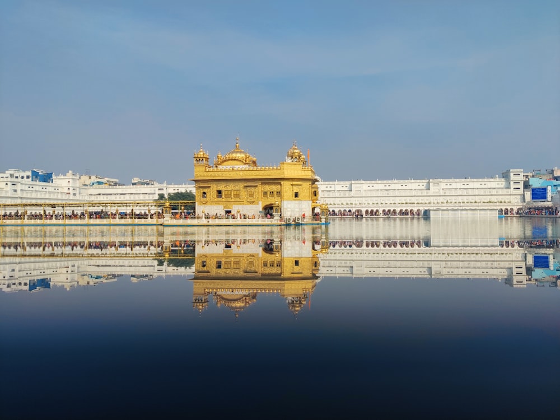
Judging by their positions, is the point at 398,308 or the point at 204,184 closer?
the point at 398,308

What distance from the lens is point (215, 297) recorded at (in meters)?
8.81

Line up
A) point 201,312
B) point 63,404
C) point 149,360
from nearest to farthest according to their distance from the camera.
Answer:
point 63,404 → point 149,360 → point 201,312

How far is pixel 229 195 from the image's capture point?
47281 mm

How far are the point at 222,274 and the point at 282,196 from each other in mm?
34090

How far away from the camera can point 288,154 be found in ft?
166

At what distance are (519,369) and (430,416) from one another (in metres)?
1.62

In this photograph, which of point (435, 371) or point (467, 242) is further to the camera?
point (467, 242)

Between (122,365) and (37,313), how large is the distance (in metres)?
3.53

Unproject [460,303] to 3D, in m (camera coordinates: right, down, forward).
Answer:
(3.24, 1.69, 8.12)

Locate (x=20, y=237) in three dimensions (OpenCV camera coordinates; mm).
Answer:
(-17537, 1835, 30531)

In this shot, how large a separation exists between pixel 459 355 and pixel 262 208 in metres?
41.4

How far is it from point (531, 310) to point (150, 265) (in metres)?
10.9

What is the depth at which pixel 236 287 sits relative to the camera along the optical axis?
32.2 ft

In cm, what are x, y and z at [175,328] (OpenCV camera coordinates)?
(-153, 174, 664)

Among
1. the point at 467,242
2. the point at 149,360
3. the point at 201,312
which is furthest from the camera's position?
the point at 467,242

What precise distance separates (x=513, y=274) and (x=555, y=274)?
3.34 ft

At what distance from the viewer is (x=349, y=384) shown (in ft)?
14.8

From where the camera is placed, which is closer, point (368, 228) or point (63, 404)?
point (63, 404)

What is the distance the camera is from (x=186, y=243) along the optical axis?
2289 cm

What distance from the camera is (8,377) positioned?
4832 millimetres

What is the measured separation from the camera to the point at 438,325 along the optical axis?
22.0ft

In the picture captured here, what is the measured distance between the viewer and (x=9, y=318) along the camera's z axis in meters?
7.36
